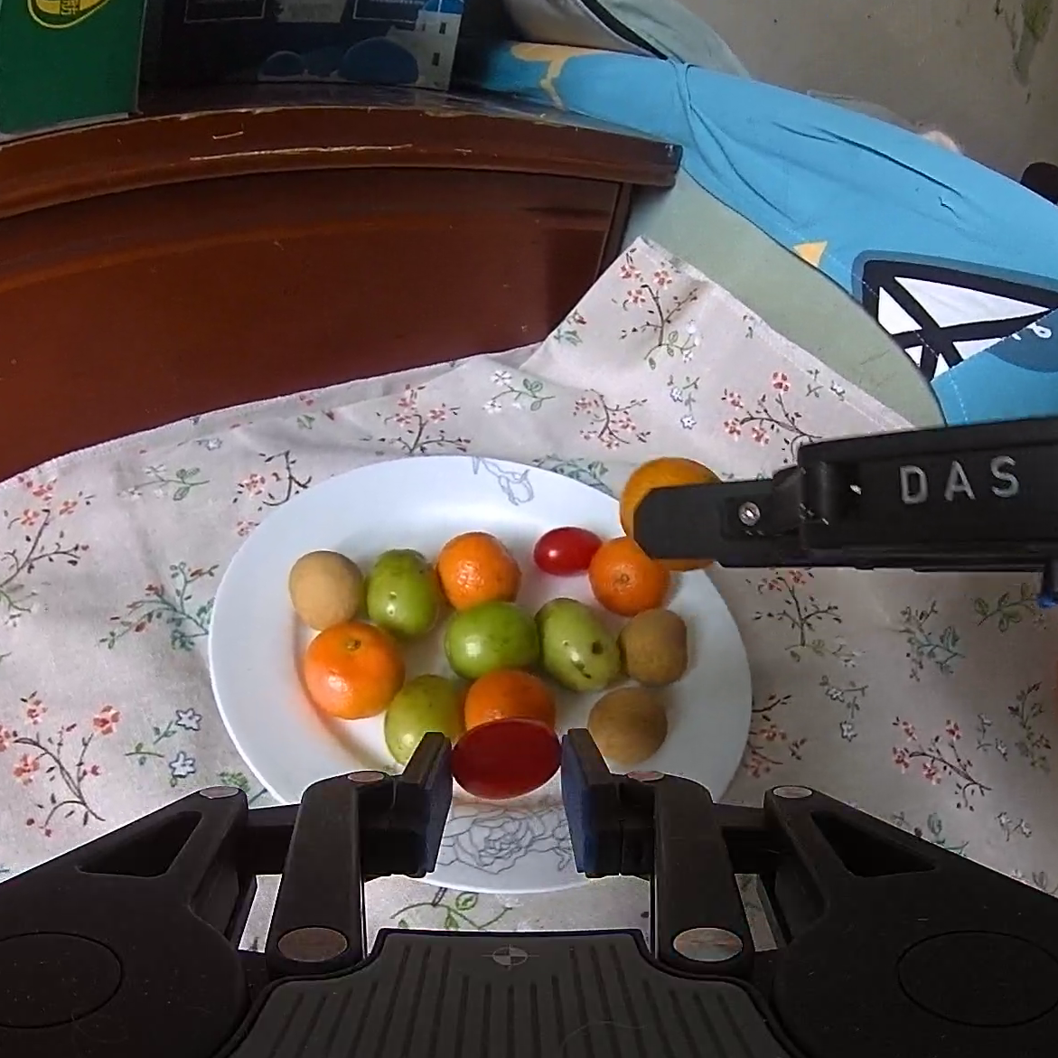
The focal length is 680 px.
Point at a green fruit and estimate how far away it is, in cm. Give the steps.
Pixel: (492, 636)
Edge pixels: (444, 648), (535, 628)
Size in pixels = sqrt((535 - 444)^2 + (648 - 628)^2) = 93 px
Physical size: about 3.2 cm
Distance = focal length * physical size / size in pixels = 680 * 3.2 / 93 = 23.4 cm
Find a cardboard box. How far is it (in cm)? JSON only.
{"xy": [312, 23], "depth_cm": 35.3}
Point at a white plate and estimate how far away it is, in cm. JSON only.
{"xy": [502, 847], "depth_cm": 19.0}
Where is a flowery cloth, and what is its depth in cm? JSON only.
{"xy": [1, 672], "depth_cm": 20.0}
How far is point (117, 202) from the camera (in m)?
0.207
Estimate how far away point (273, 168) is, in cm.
22.9
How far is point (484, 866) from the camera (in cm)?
18.3
